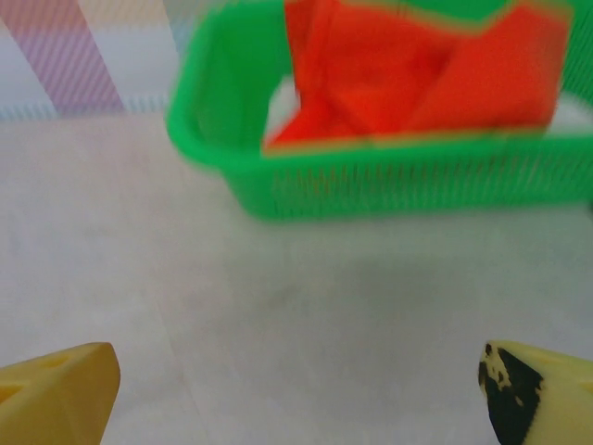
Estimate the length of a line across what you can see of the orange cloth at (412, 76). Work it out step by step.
True span ~ 17.7 cm
Edge pixels: (295, 76), (560, 76)
Span in pixels = 560 - 295 = 265 px
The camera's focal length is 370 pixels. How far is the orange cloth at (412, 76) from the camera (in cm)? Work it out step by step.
Depth = focal length * true span / span in pixels = 370 * 17.7 / 265 = 24.7 cm
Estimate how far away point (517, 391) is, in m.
0.079
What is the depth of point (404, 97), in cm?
24.4
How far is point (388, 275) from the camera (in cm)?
26.4
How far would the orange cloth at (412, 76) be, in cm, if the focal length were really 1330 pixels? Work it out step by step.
Depth = focal length * true span / span in pixels = 1330 * 17.7 / 265 = 88.8 cm
